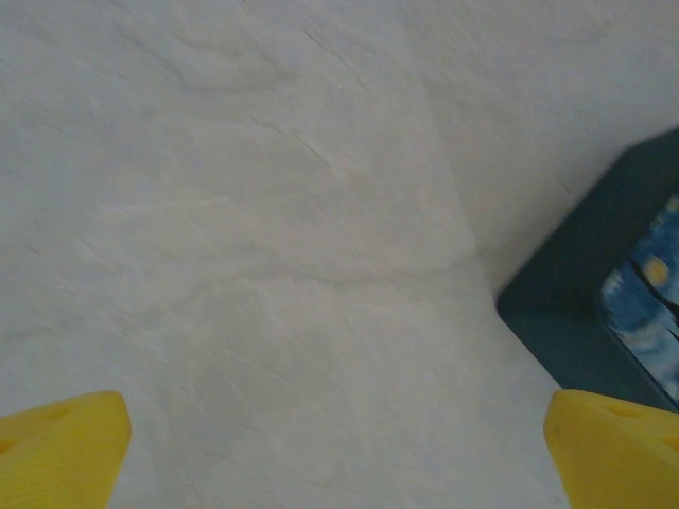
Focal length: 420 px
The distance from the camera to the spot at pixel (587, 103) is 0.287 m.
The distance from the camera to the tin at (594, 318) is 0.182 m.
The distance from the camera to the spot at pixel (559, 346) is 0.218 m.
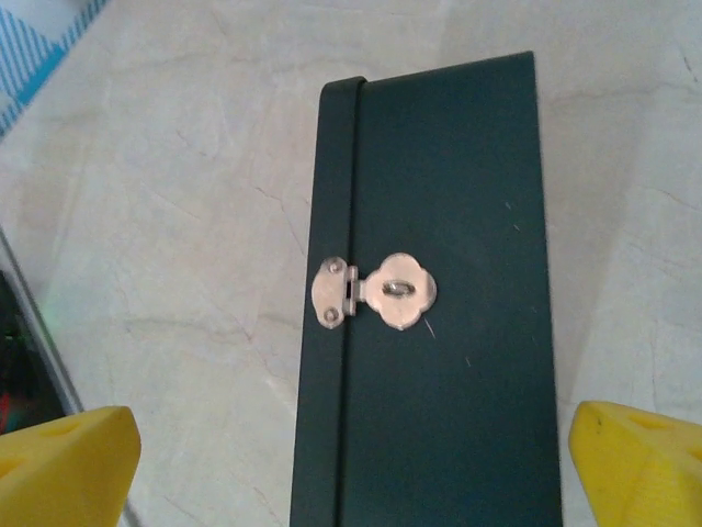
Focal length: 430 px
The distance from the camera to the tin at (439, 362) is 0.127 m.
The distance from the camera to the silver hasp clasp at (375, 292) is 0.136 m.
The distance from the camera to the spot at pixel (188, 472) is 0.298 m.
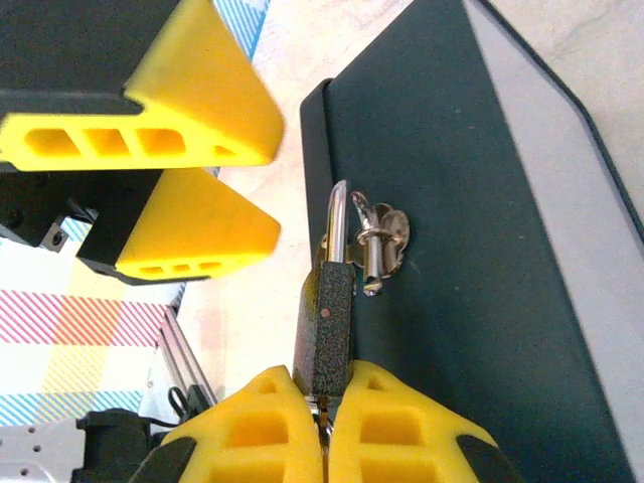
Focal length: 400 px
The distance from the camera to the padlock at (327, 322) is 0.085 m.
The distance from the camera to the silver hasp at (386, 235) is 0.116 m.
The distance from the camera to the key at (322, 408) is 0.075 m.
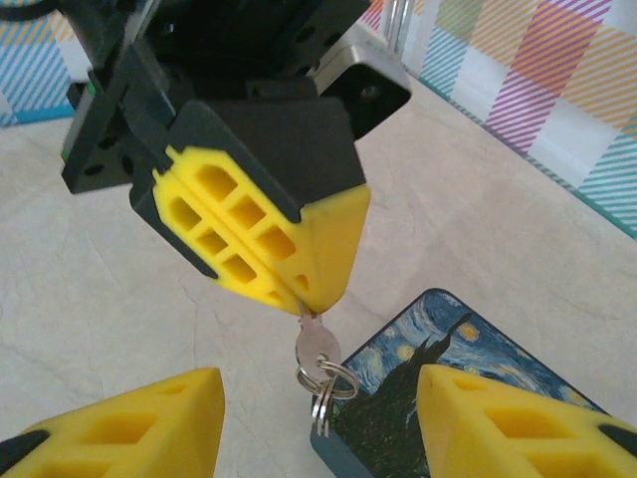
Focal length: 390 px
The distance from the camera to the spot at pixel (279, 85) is 0.121 m.
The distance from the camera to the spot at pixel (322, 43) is 0.127 m.
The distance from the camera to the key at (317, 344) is 0.121 m.
